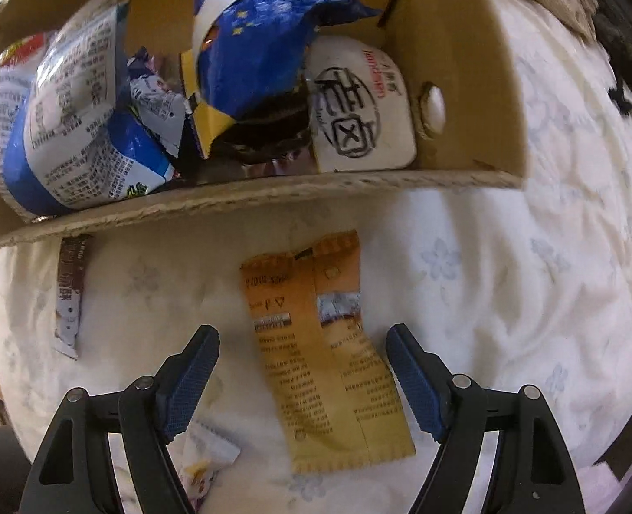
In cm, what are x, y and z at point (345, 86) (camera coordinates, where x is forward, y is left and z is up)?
(10.1, -1.4, 7.6)

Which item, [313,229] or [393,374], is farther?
[313,229]

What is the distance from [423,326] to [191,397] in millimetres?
102

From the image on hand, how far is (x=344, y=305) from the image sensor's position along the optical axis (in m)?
0.11

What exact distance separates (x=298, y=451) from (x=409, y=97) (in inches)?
6.80

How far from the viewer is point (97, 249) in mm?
128

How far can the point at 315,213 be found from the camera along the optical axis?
12.7 centimetres

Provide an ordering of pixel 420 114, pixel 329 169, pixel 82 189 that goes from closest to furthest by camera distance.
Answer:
pixel 82 189 → pixel 420 114 → pixel 329 169

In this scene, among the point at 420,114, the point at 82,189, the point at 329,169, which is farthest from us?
the point at 329,169

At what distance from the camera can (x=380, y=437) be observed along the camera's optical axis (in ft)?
0.31

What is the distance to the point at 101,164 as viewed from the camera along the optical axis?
74mm

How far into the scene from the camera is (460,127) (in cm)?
6.9

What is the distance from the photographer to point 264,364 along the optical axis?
0.387ft

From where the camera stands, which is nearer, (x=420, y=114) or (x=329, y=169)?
(x=420, y=114)

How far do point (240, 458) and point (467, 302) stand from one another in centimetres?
14.3

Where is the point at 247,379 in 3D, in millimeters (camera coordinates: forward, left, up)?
(118, 33, -60)

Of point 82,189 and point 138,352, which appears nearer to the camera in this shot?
point 82,189

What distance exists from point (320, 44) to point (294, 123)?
0.04 meters

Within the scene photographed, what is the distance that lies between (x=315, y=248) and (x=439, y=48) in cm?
9.8

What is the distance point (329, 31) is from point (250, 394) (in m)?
0.19

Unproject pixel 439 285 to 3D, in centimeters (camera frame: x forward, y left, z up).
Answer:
(11.8, -5.9, -1.3)

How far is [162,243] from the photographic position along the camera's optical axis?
12.8 cm

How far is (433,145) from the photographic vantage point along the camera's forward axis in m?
0.09
